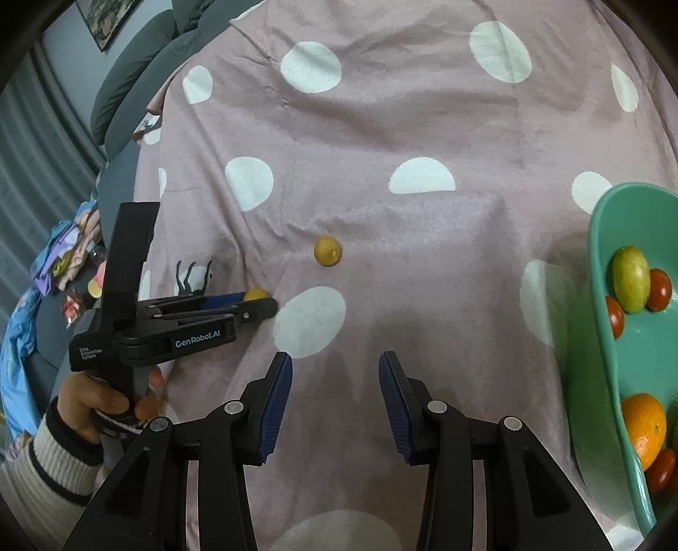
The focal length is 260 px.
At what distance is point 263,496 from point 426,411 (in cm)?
12.7

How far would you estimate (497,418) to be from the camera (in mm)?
99

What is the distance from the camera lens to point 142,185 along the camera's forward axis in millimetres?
358

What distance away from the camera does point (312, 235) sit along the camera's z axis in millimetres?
257

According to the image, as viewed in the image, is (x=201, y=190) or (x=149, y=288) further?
(x=149, y=288)

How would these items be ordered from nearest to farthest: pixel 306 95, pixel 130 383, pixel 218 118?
pixel 130 383
pixel 306 95
pixel 218 118

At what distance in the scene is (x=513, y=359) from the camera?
0.109 metres

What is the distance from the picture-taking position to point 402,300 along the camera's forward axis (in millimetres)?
189

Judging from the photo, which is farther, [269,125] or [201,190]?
[201,190]

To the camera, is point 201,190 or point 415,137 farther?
point 201,190

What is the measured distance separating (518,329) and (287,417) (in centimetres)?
15.5

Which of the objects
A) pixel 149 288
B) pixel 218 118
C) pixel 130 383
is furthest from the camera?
pixel 149 288

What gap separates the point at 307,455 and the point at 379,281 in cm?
14.2

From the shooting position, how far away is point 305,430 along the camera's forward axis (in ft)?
0.500

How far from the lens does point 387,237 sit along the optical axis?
0.224m

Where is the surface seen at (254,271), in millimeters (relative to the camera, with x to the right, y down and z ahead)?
(-95, -21, 286)

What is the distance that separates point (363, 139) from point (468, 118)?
0.114 metres

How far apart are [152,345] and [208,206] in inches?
8.75

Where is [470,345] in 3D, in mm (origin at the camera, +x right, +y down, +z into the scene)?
(80, 33, 142)

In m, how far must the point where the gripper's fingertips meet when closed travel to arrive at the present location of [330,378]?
0.050

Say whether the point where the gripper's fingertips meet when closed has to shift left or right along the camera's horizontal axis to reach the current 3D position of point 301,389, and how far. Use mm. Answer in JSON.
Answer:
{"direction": "left", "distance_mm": 27}

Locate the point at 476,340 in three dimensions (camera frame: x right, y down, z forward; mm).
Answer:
(84, 31, 139)

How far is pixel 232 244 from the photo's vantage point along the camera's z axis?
27.5 cm

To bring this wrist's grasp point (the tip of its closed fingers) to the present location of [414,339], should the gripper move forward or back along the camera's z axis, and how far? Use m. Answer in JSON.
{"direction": "forward", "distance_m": 0.036}

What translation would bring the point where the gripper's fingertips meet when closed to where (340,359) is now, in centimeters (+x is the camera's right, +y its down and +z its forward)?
(0.1, 1.2, 5.1)

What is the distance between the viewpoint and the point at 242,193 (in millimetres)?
273

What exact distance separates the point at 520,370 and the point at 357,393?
0.326ft
